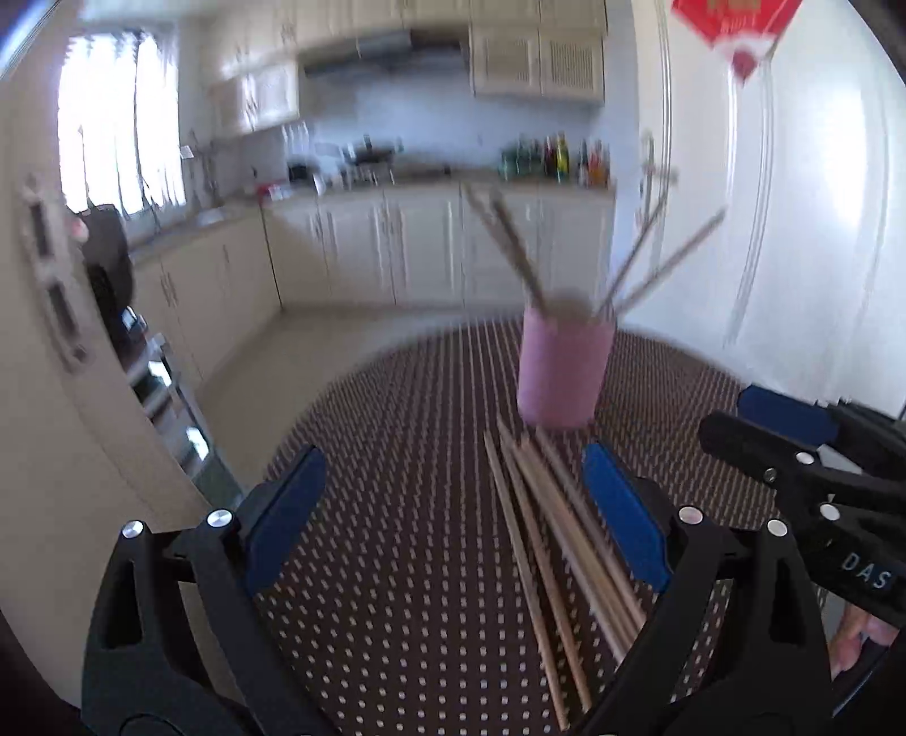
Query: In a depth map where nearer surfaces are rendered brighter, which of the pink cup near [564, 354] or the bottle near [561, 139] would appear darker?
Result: The bottle
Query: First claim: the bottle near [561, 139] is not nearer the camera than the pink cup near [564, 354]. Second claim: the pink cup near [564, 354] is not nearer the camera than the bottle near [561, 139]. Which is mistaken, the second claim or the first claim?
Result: The second claim
